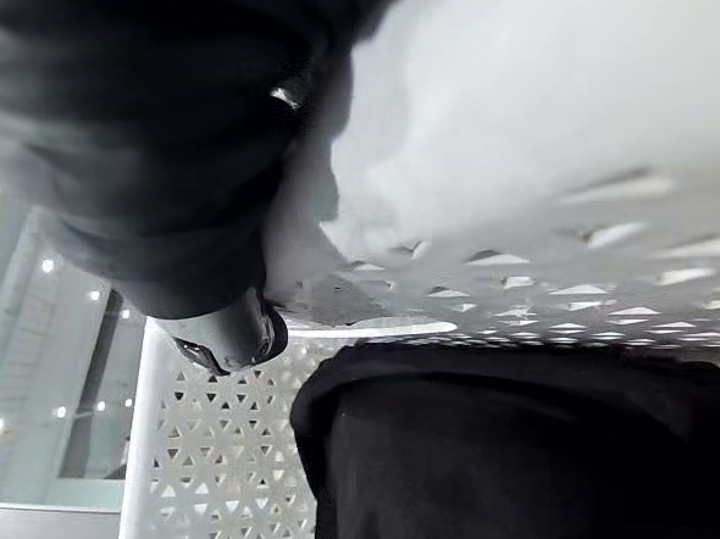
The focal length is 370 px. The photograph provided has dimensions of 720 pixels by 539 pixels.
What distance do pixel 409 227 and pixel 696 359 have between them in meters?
0.161

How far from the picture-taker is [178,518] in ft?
0.625

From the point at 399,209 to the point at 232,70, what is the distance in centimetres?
3.1

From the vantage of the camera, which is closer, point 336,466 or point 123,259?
point 123,259

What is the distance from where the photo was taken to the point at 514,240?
63mm

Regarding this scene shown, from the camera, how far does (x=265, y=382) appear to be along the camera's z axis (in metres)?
0.230

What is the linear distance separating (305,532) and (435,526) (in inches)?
5.62

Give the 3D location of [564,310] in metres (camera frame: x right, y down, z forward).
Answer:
(0.054, 0.011, 0.098)

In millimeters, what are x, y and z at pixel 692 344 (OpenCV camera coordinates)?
(114, 26, 129)

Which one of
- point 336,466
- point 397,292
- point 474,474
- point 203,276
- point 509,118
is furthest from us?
point 336,466

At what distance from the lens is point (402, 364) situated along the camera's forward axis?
0.582ft

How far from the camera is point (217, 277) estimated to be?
68 millimetres

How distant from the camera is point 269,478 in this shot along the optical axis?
220mm

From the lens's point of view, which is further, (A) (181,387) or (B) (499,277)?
(A) (181,387)

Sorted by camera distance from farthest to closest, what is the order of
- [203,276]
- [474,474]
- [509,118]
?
1. [474,474]
2. [203,276]
3. [509,118]

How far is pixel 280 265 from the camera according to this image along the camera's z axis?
0.085 meters

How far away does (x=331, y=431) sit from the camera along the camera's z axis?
0.623 ft

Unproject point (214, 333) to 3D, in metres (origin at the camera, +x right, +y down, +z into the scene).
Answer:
(-0.033, 0.015, 0.082)

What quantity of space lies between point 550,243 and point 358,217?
0.106 feet

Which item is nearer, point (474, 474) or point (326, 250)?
point (326, 250)

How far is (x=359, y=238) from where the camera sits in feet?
0.232

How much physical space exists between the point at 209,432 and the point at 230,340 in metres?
0.156

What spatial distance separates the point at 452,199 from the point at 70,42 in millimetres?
49
